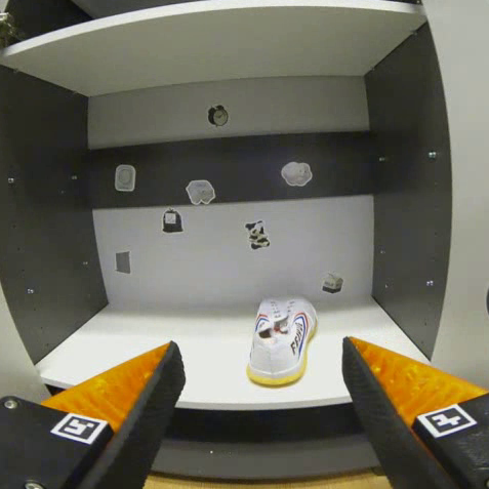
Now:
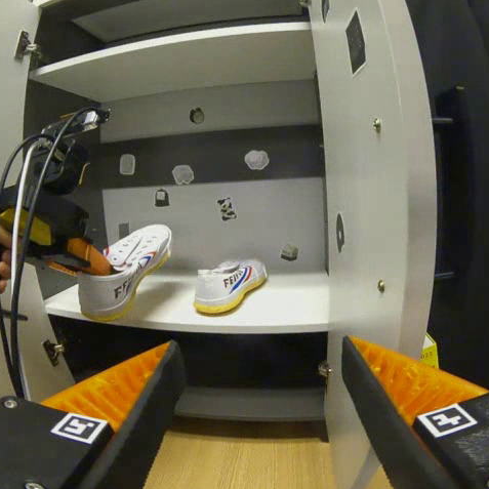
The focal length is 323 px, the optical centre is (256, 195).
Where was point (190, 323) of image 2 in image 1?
[242, 398]
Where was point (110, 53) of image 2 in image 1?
[111, 24]
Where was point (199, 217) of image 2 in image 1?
[221, 245]
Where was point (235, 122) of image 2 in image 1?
[268, 125]
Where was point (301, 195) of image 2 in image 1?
[348, 216]
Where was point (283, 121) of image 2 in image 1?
[331, 126]
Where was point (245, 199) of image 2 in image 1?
[280, 222]
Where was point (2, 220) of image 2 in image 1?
moved
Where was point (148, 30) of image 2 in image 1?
[154, 4]
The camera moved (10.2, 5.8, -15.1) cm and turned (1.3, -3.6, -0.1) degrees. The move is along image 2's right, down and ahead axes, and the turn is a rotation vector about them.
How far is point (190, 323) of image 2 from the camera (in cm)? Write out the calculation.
In image 1: (242, 398)
Lens distortion: too large to triangulate
Estimated depth: about 43.3 cm
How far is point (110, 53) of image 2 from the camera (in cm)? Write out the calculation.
In image 1: (111, 24)
Lens distortion: too large to triangulate
Estimated depth: about 43.7 cm
